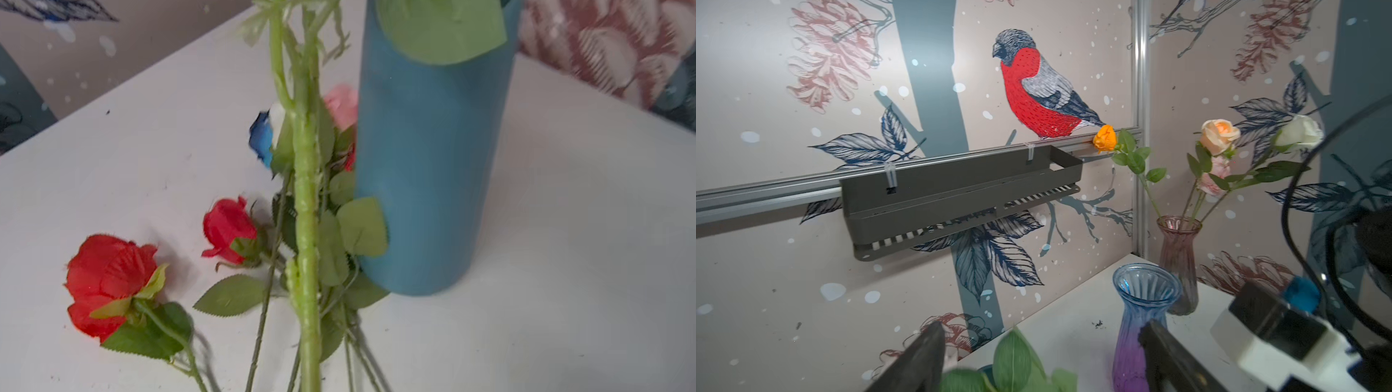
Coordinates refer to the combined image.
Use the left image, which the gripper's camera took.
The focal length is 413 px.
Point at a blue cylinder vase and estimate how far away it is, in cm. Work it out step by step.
Location: (426, 161)
Endpoints: (359, 113), (499, 131)
Span in pixels = sqrt((499 - 359)^2 + (131 - 113)^2) = 141 px
Physical span ≈ 7.8 cm
Depth = focal length * physical span / span in pixels = 413 * 7.8 / 141 = 22.8 cm
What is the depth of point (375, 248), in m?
0.303
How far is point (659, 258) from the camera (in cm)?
34.1
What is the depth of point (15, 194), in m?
0.470
